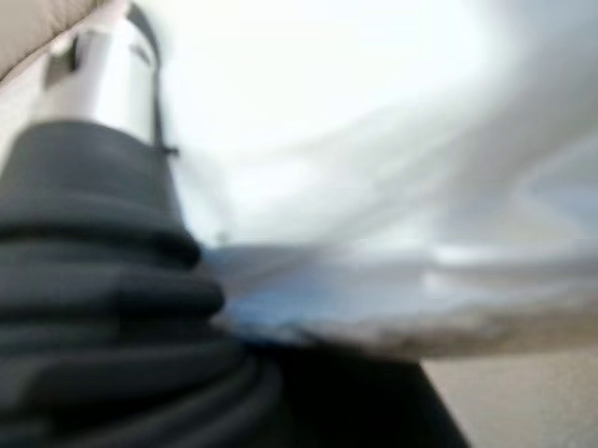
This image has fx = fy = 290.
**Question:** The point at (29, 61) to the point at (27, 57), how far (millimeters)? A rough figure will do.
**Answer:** 30

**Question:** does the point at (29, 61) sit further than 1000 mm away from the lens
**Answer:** no

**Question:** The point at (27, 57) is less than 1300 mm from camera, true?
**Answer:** yes

